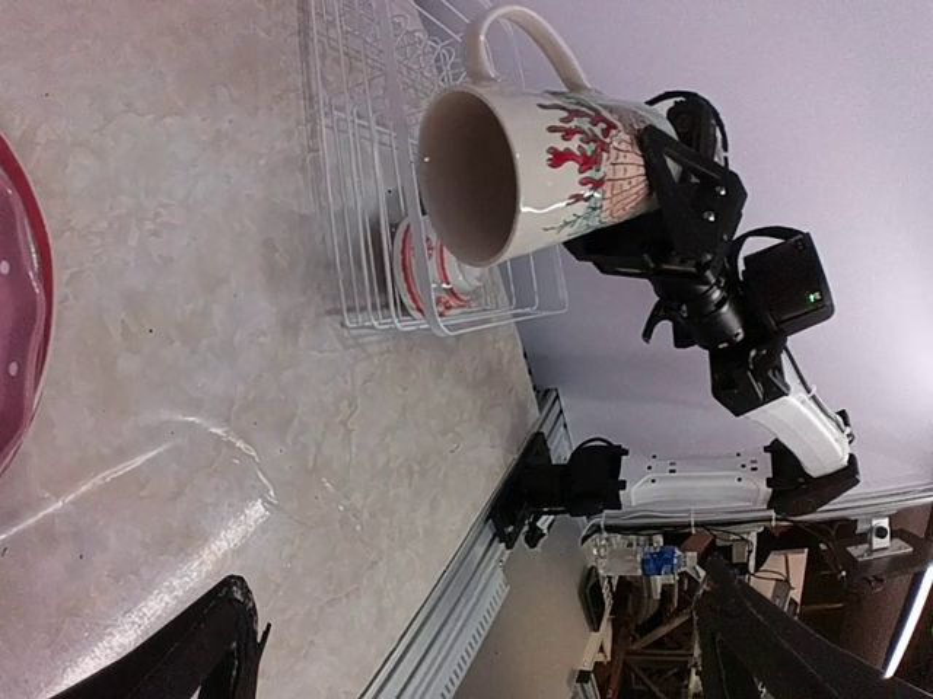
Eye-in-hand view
1. Please determine the vector pointing from the gripper's fingertips to the mug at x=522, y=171, with components in cm along the camera axes (x right, y down, z forward).
(2.3, -12.9, 12.1)
